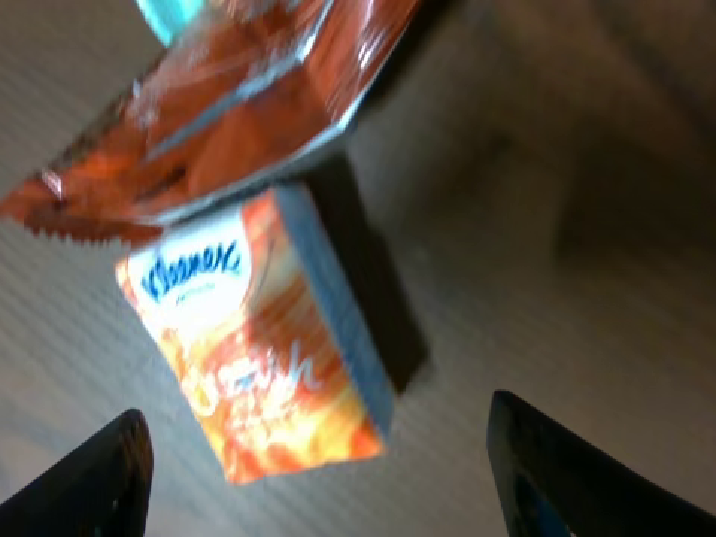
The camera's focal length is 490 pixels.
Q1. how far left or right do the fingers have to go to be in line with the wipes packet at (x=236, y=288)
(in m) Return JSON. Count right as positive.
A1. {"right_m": -0.017}

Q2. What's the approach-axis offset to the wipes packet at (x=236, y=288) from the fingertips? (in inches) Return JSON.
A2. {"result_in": 1.2}

